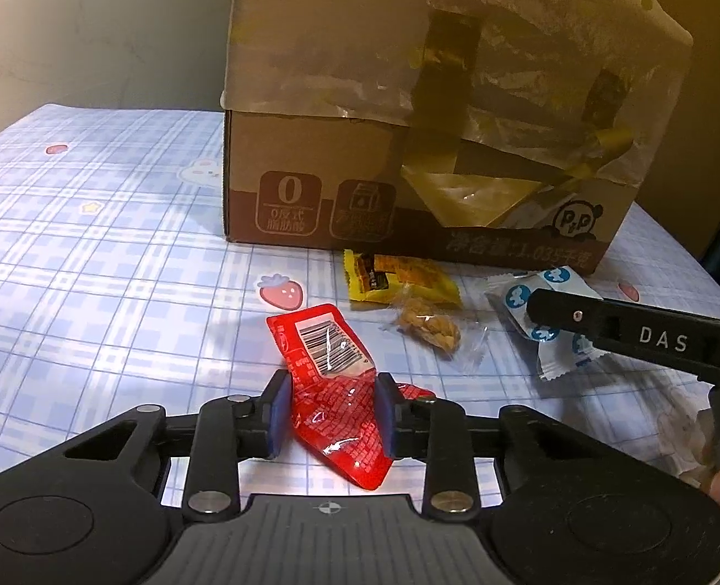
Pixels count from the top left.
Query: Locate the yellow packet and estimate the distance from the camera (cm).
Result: (396,276), 24.3 cm
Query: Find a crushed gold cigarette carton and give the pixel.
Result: I don't see the crushed gold cigarette carton anywhere in the frame.
